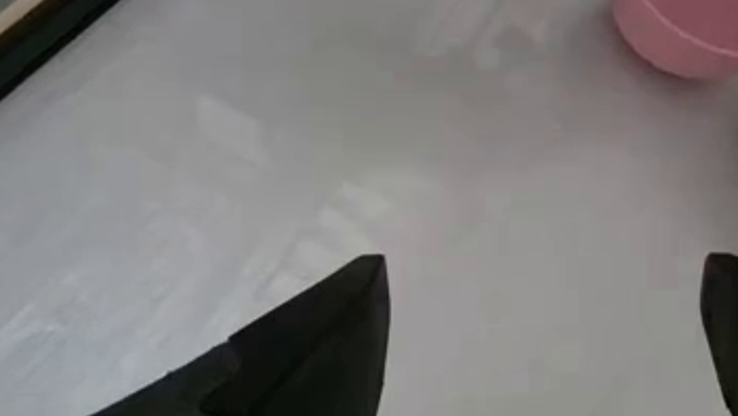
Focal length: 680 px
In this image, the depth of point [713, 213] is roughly 44.6 centimeters.
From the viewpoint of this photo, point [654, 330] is 40.4 centimeters away.
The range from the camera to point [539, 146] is 45.1 centimeters.
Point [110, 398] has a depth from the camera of 35.8 centimeters.
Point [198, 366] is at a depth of 7.4 centimeters.
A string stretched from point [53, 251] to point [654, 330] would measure 34.4 centimeters.
